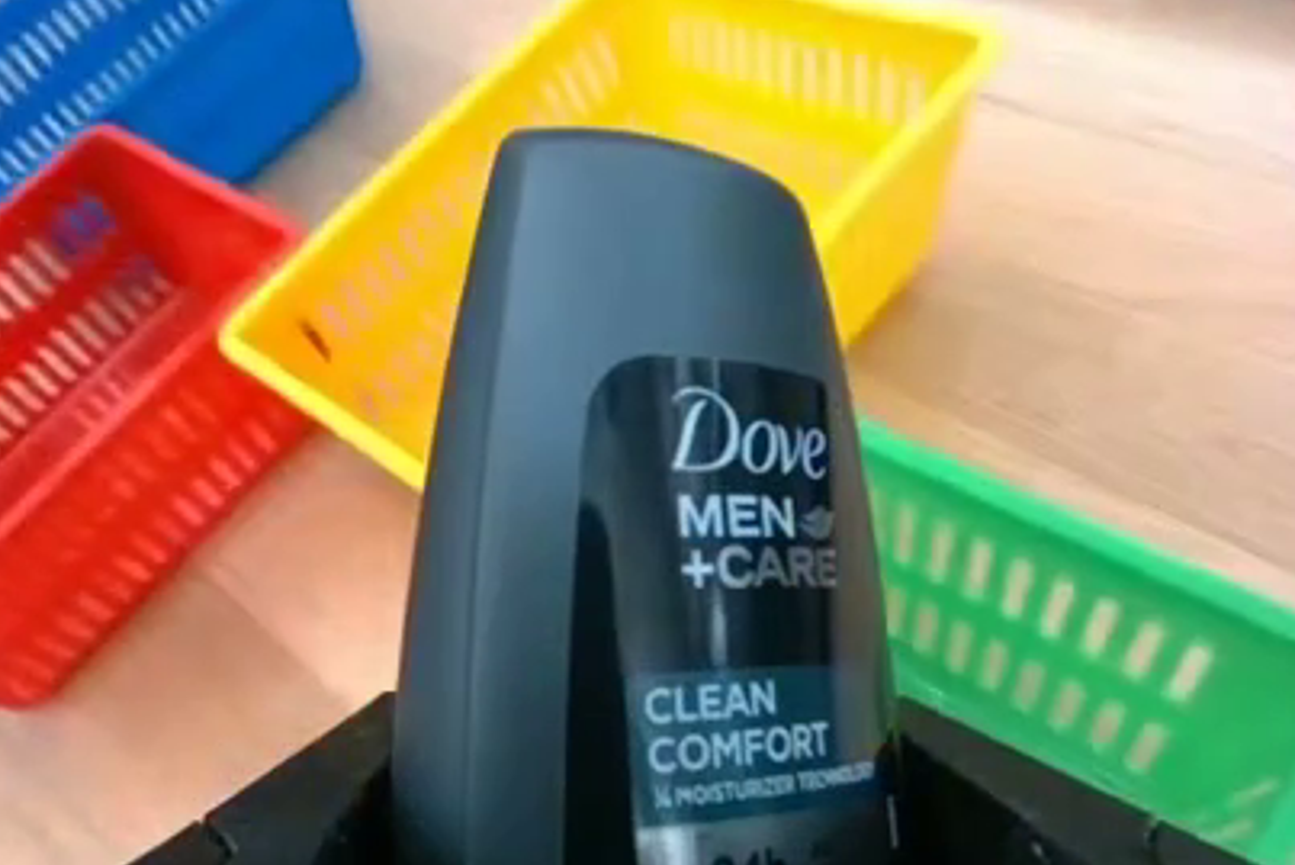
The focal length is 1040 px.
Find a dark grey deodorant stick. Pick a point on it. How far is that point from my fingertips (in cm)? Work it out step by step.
Where the fingertips would meet: at (631, 728), depth ≈ 10.9 cm
Dark grey deodorant stick: at (660, 615), depth ≈ 7.3 cm
Forward = object depth − fingertip depth = 7.3 − 10.9 = -3.6 cm
Right of the fingertips ≈ -0.1 cm
Down from the fingertips ≈ -1.4 cm
Straight-line distance = √(forward² + right² + down²) = √((-3.6)² + (-0.1)² + (-1.4)²) = 3.9 cm
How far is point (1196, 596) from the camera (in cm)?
15.3
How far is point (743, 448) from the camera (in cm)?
7.8
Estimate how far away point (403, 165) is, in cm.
25.9
